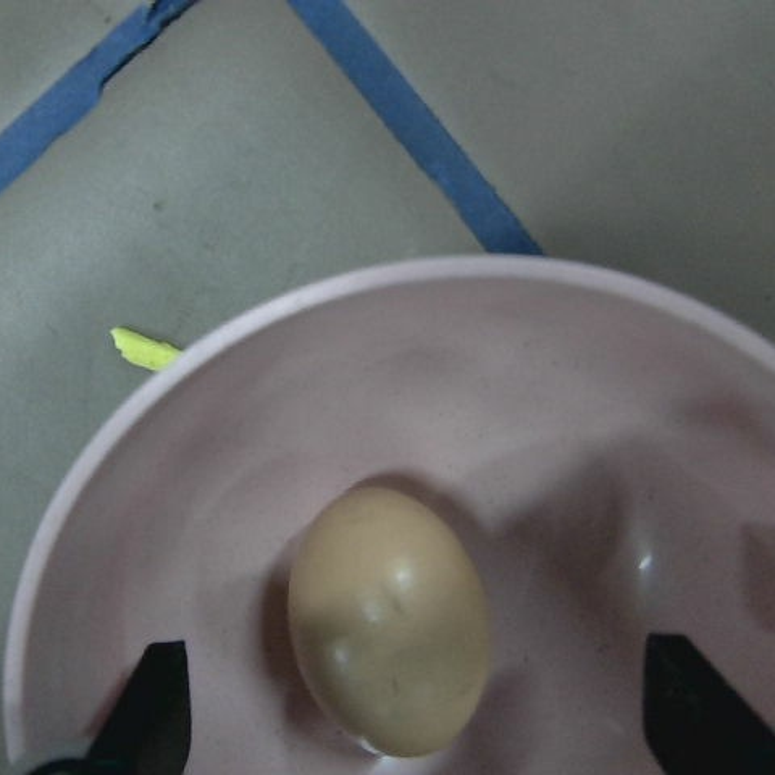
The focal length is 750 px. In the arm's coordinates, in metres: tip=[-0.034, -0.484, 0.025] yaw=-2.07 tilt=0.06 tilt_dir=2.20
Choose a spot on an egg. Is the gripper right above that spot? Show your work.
Egg: at (389, 638)
Going straight down, the gripper lands at: (410, 658)
Offset right in the picture ≈ -0.004 m
Offset up in the picture ≈ 0.008 m
Picture right, in the arm's axes = (cos(yaw), sin(yaw)) = (cos(-2.07), sin(-2.07)) = (-0.479, -0.878)
Picture up, in the arm's axes = (-sin(yaw), cos(yaw)) = (0.878, -0.479)
Move = offset right × picture right + offset up × picture up = -0.004 × (-0.479, -0.878) + 0.008 × (0.878, -0.479) = (0.009, 0.000) m
Target = tip + move = (-0.034, -0.484) + (0.009, 0.000) = (-0.025, -0.484) m
Length of the move = √(0.009² + 0.000²) = 0.009 m
Lined up (within 0.02 m)? 0.009 < 0.02, so yes
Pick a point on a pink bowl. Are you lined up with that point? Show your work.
Pink bowl: at (559, 438)
Going straight down, the gripper lands at: (410, 658)
Offset right in the picture ≈ 0.034 m
Offset up in the picture ≈ 0.044 m
Picture right, in the arm's axes = (cos(yaw), sin(yaw)) = (cos(-2.07), sin(-2.07)) = (-0.479, -0.878)
Picture up, in the arm's axes = (-sin(yaw), cos(yaw)) = (0.878, -0.479)
Move = offset right × picture right + offset up × picture up = 0.034 × (-0.479, -0.878) + 0.044 × (0.878, -0.479) = (0.022, -0.051) m
Target = tip + move = (-0.034, -0.484) + (0.022, -0.051) = (-0.012, -0.535) m
Length of the move = √(0.022² + (-0.051)²) = 0.056 m
Lined up (within 0.02 m)? 0.056 ≥ 0.02, so no
